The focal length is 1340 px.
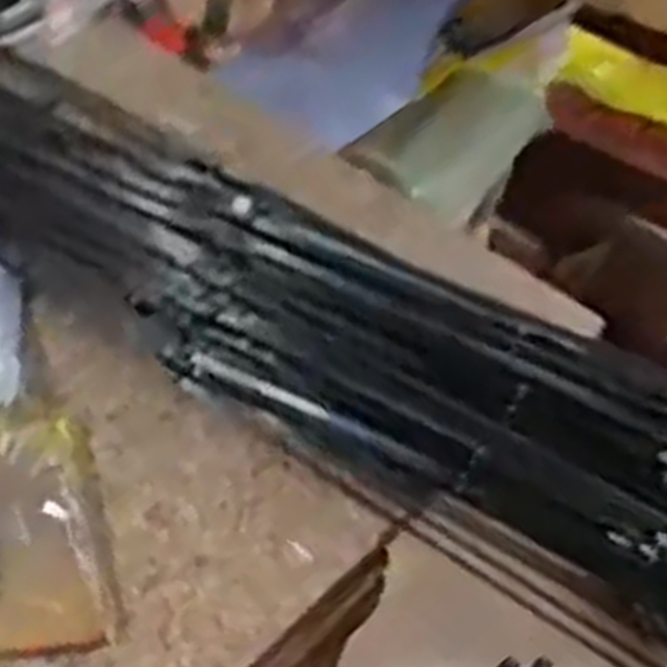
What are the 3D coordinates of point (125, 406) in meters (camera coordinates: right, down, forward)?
(-0.095, 0.033, 0.604)

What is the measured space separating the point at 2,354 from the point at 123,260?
88 millimetres

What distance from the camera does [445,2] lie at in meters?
1.05

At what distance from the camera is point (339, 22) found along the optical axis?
105.7 centimetres

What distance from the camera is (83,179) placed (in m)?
0.66

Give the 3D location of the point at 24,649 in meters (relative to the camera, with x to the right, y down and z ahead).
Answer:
(-0.119, 0.122, 0.503)

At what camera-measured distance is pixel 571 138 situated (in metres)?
1.66

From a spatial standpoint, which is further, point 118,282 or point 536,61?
point 536,61

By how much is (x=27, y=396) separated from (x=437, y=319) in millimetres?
188

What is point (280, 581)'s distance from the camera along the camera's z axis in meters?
0.56

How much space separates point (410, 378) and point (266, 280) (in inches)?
3.21

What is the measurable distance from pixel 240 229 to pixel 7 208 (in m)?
0.12

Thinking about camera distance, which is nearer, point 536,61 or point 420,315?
point 420,315

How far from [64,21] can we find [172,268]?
10.16 inches

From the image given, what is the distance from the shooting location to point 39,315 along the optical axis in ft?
2.06

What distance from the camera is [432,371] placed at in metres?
0.59

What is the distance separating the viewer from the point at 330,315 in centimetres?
60.7

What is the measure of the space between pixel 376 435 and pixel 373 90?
1.718ft

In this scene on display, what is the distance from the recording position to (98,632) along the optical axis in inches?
20.19

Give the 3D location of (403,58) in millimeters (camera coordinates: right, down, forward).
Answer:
(53, -212, 1065)
